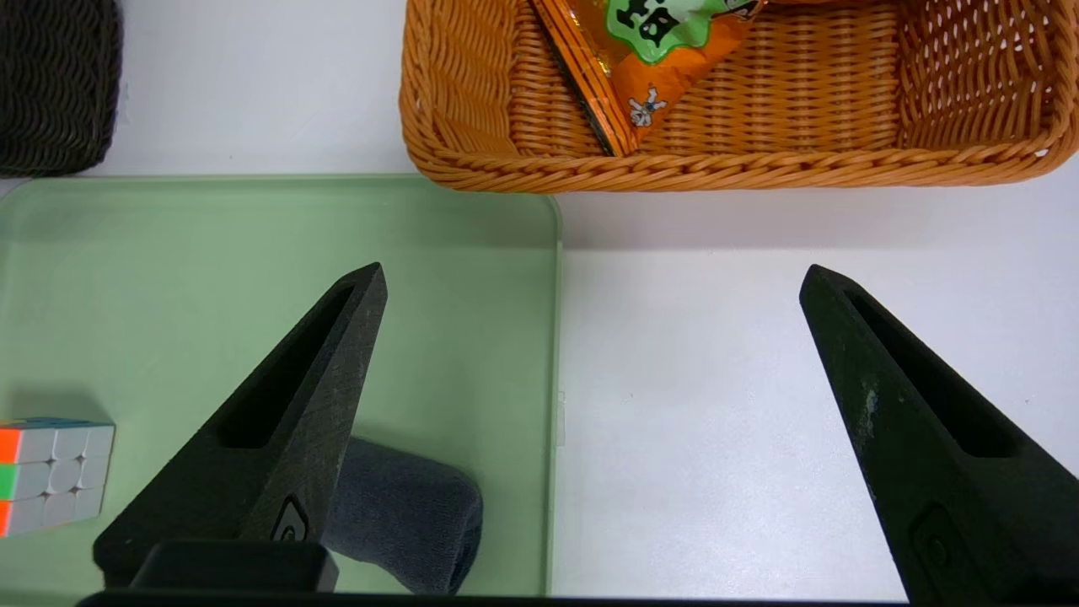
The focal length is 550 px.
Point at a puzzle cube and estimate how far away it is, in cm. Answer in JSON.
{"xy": [54, 449], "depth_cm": 30.6}
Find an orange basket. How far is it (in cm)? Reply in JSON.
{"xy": [874, 91], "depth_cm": 31.0}
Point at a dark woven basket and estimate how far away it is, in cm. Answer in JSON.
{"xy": [57, 32], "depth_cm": 32.4}
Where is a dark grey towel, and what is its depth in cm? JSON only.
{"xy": [406, 511], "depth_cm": 26.9}
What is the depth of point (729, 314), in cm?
31.4
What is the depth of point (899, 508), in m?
0.08
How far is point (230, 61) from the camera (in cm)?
37.6
